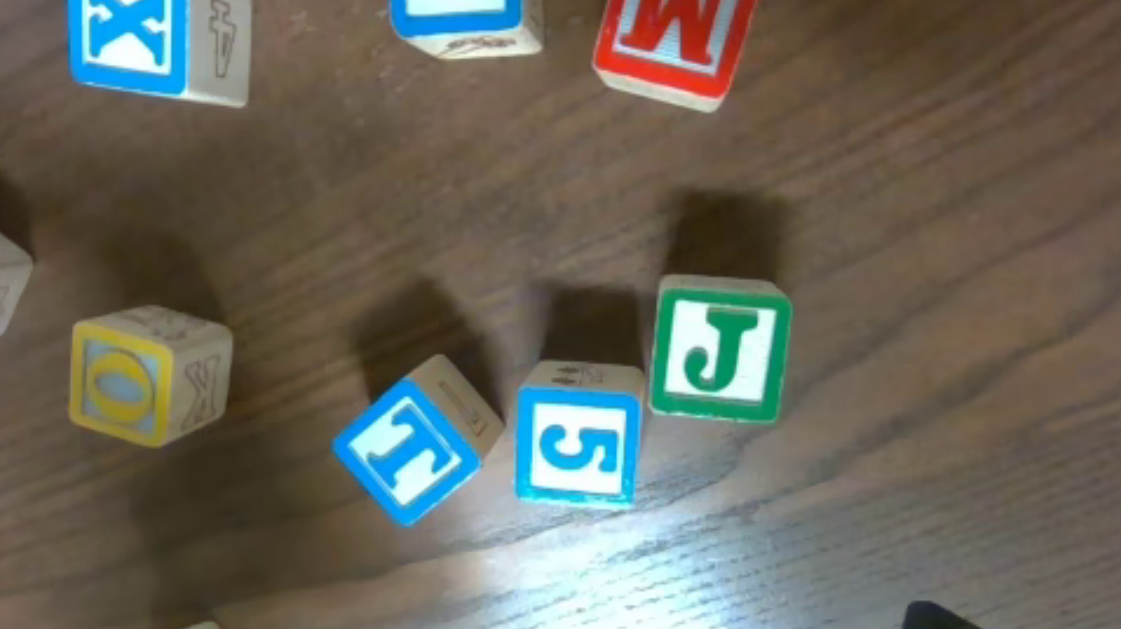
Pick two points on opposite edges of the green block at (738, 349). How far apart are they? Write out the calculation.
Real span: about 3.0 cm
Edges: (654, 341), (787, 355)
Apparent span = sqrt((787 - 654)^2 + (355 - 341)^2) = 134 px
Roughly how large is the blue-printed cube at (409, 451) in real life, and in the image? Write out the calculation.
Real span: about 3.9 cm
Edges: (367, 490), (475, 393)
Apparent span = sqrt((475 - 367)^2 + (490 - 393)^2) = 145 px
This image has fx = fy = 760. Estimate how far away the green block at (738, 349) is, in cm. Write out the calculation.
Distance from the camera = focal length * real span / apparent span = 760 * 3.0 / 134 = 17.0 cm
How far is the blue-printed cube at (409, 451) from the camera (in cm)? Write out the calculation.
Distance from the camera = focal length * real span / apparent span = 760 * 3.9 / 145 = 20.4 cm
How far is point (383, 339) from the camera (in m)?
0.221
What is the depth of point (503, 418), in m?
0.221
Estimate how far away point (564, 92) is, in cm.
19.5
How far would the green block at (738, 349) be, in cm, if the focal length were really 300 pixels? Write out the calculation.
Distance from the camera = focal length * real span / apparent span = 300 * 3.0 / 134 = 6.7 cm
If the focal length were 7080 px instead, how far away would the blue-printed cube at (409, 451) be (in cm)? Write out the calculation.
Distance from the camera = focal length * real span / apparent span = 7080 * 3.9 / 145 = 190.4 cm
